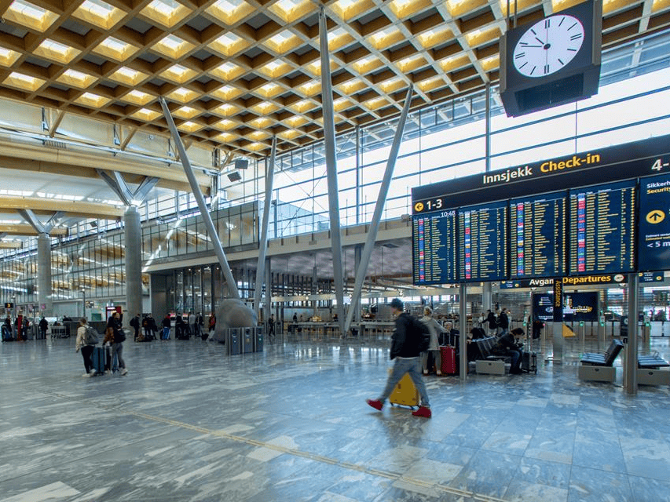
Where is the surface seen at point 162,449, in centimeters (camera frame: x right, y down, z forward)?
(-198, 228, 488)

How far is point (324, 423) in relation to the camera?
228 inches

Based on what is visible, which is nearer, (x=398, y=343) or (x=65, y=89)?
(x=398, y=343)

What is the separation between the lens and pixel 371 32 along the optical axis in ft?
56.3

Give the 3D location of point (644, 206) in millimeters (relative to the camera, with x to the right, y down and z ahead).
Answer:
(5484, -786, 7286)

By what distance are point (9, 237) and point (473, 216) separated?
74.6 m

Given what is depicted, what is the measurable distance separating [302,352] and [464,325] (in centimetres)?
817

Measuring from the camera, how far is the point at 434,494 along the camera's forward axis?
139 inches

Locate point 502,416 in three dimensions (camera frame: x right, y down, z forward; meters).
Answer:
(2.38, 2.36, 5.91)

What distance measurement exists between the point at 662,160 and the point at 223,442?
8347mm

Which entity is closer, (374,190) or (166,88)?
(166,88)

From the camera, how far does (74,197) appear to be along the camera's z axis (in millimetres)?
42162

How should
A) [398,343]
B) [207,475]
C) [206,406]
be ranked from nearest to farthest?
[207,475], [398,343], [206,406]

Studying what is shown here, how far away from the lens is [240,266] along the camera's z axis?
34.6m

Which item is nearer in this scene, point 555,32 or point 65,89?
point 555,32

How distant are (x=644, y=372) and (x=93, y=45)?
20.9 meters

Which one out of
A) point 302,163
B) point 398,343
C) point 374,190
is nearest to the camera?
point 398,343

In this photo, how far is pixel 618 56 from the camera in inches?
770

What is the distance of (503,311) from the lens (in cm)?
1542

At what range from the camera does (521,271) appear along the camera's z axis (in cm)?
864

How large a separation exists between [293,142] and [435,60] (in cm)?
1227

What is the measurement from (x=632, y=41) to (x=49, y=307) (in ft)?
164

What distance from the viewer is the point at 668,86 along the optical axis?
17.9m
